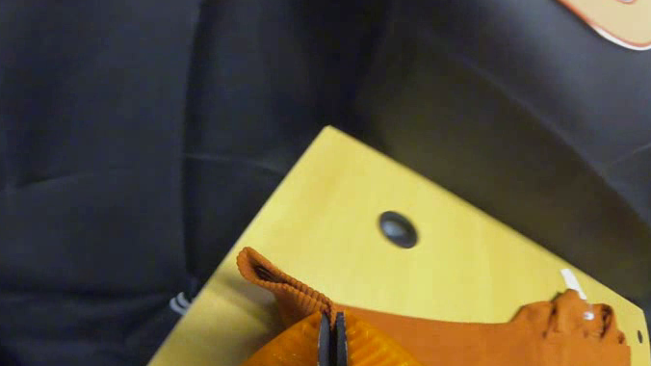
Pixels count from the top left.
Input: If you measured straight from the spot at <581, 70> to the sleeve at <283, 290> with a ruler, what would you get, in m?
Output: My estimate is 0.369 m.
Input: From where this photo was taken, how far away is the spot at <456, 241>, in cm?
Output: Depth: 33.6 cm.
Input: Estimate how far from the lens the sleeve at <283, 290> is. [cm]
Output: Roughly 15.4 cm from the viewpoint.
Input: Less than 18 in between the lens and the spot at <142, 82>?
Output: yes
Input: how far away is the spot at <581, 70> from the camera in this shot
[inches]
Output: Estimated at 8.9 in.
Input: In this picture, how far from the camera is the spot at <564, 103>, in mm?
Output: 256 mm.
